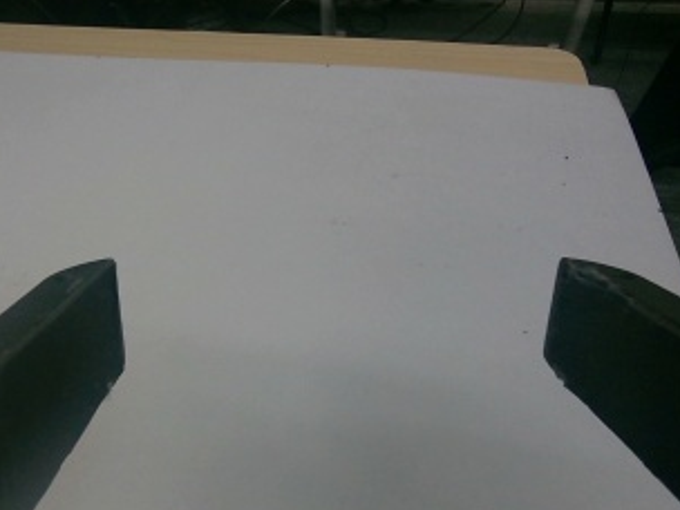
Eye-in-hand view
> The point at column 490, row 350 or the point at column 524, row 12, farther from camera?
the point at column 524, row 12
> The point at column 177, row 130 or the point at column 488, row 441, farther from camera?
the point at column 177, row 130
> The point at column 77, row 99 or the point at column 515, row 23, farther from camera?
the point at column 515, row 23
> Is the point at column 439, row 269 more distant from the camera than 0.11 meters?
yes
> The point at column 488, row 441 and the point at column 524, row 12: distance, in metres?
2.088 meters
